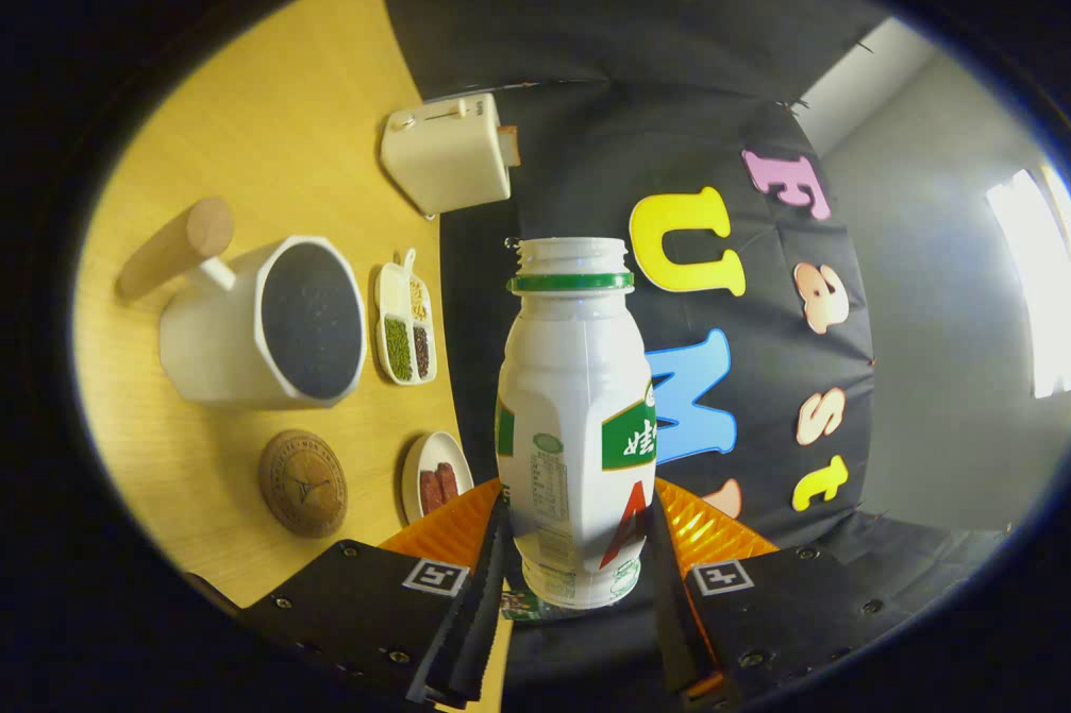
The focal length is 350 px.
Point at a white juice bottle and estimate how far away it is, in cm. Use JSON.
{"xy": [573, 397], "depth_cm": 9.2}
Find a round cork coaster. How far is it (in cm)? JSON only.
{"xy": [314, 477], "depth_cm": 19.7}
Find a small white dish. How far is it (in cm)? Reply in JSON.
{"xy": [436, 448], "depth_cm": 43.8}
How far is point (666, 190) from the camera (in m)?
0.91
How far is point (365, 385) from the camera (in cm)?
34.4
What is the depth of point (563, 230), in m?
0.86
